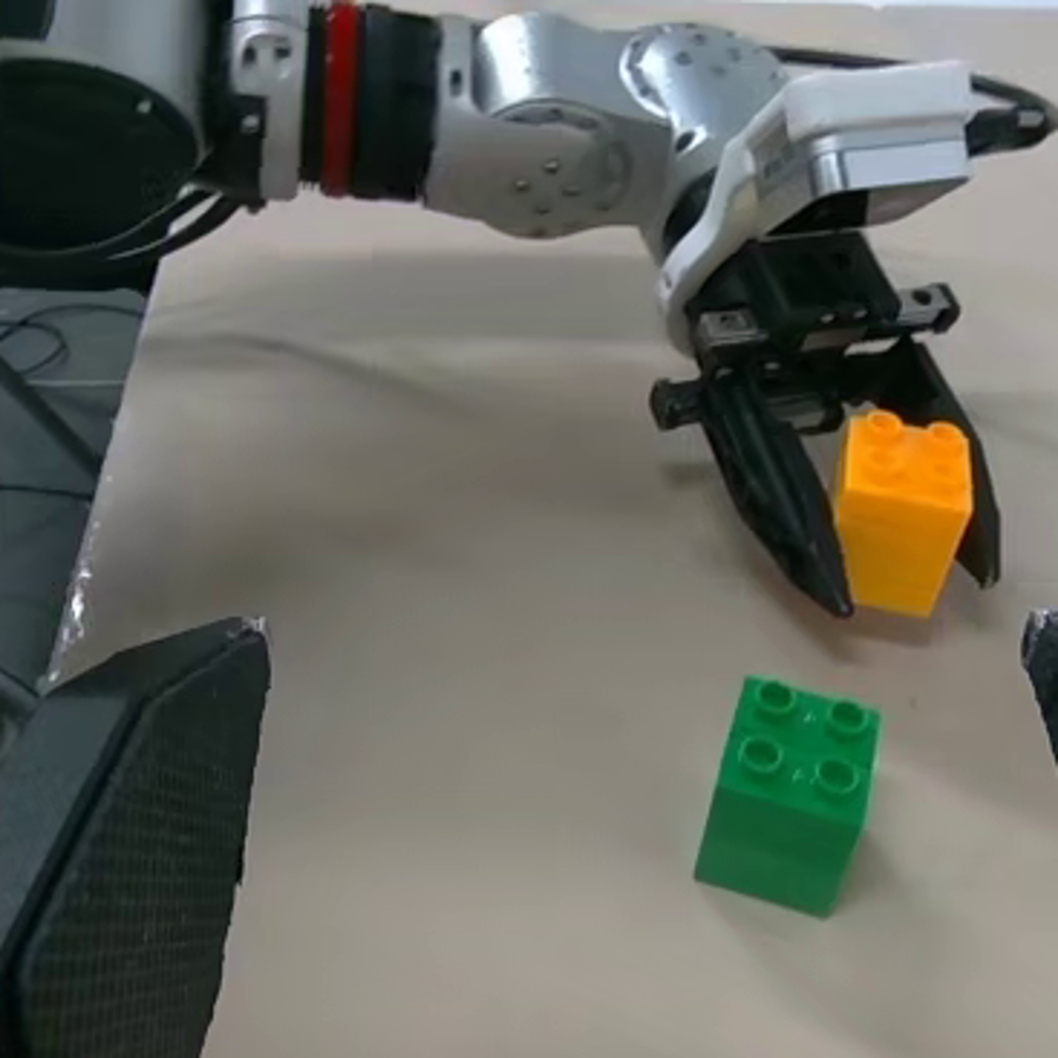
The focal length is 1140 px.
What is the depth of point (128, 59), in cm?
29.0
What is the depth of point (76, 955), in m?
0.062
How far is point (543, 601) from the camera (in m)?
0.315
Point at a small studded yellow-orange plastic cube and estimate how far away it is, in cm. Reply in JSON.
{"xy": [906, 477], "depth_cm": 28.9}
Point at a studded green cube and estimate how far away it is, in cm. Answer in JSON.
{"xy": [791, 802], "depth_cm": 22.7}
